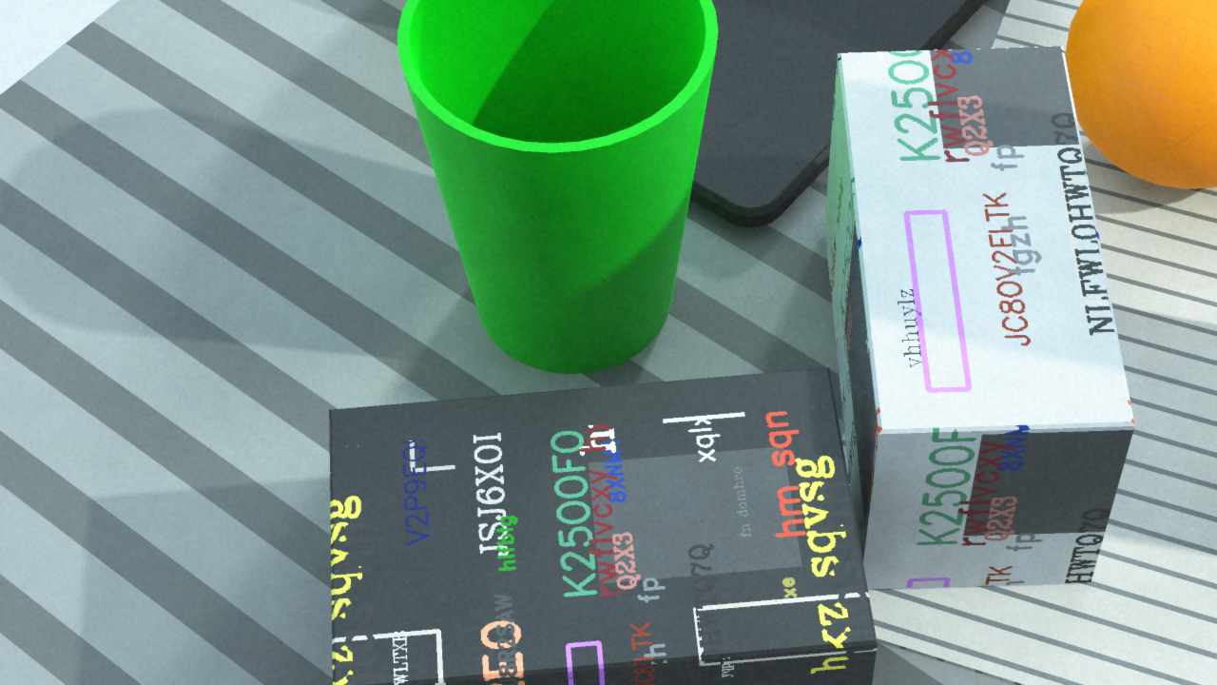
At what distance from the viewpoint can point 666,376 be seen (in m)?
0.64

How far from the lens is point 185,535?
617 mm

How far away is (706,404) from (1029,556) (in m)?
0.10

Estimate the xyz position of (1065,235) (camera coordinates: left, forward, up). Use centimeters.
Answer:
(-11.5, 57.4, 2.7)

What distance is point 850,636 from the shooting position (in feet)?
1.72

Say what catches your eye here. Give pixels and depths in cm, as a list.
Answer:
- box (972,320): 55.9 cm

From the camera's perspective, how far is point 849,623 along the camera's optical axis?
0.53 m

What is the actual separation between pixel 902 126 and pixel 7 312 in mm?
265

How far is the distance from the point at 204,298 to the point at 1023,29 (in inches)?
10.53

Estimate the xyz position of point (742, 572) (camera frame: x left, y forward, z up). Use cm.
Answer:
(-3.1, 53.4, -5.4)

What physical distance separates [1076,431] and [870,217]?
79mm

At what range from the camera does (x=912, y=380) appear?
549mm

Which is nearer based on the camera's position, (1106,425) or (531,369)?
(1106,425)

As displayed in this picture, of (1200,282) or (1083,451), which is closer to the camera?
(1083,451)

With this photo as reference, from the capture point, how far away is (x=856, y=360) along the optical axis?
1.936 ft

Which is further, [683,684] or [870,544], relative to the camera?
[870,544]

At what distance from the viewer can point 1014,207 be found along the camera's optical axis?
58.0 centimetres

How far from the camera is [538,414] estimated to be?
562mm
